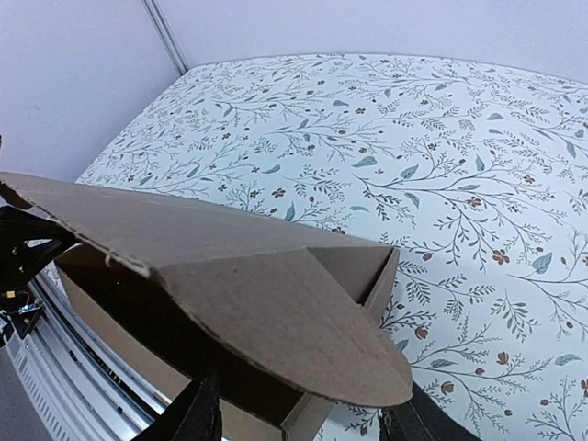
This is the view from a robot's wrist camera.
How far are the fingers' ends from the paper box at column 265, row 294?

3.9 cm

